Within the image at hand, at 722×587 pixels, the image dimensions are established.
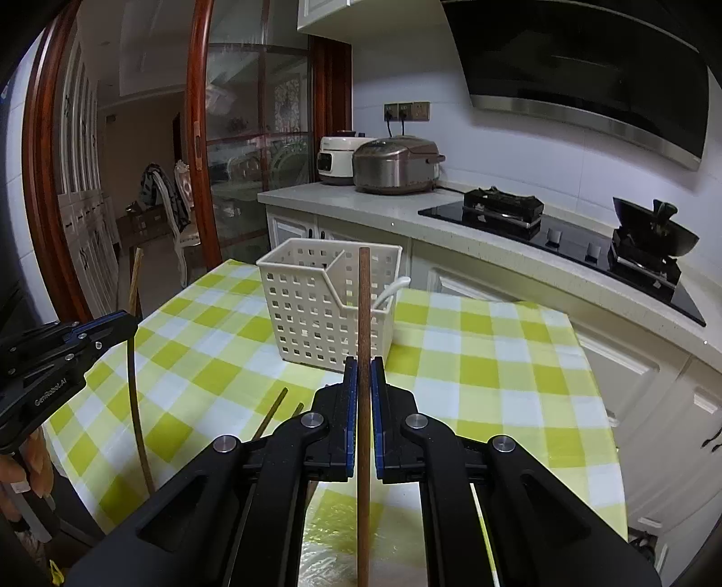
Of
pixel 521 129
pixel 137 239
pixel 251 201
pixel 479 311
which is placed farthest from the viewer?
pixel 137 239

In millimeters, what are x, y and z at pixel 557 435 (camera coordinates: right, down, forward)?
(231, 162, 241)

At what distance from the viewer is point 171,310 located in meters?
0.470

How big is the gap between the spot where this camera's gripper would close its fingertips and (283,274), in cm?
19.3

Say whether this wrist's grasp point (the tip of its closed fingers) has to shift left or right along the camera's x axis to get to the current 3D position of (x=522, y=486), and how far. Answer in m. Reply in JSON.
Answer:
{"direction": "right", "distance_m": 0.038}

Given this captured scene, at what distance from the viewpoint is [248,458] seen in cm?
6.6

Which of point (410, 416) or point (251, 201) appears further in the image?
point (251, 201)

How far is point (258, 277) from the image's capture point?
587mm

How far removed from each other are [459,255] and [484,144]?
2.221ft

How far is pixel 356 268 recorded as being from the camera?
1.150 feet

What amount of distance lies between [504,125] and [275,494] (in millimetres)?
1193

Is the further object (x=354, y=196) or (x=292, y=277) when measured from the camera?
(x=354, y=196)

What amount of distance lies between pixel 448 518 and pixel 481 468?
2.5 cm

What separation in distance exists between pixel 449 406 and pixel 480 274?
360 mm

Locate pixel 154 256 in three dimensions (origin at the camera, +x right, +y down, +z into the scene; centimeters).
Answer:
(-275.5, -55.5, 289.4)

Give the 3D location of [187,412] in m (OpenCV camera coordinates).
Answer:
(-0.219, 0.142, 0.275)

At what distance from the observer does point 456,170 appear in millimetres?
1058

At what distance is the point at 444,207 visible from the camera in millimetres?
738

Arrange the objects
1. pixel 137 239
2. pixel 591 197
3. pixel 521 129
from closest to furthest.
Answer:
pixel 591 197, pixel 521 129, pixel 137 239

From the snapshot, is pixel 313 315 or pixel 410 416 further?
pixel 313 315

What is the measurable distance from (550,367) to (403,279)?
269 millimetres

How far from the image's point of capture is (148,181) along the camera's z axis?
1576mm

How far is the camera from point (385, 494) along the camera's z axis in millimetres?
211

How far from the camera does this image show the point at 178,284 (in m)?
2.158

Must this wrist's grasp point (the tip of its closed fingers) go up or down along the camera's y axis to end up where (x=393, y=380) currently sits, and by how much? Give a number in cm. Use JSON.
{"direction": "down", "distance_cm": 6.7}

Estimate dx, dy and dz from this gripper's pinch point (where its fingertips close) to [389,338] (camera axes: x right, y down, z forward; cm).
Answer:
(3.2, 1.3, 21.6)

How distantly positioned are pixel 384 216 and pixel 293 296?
1.458 ft
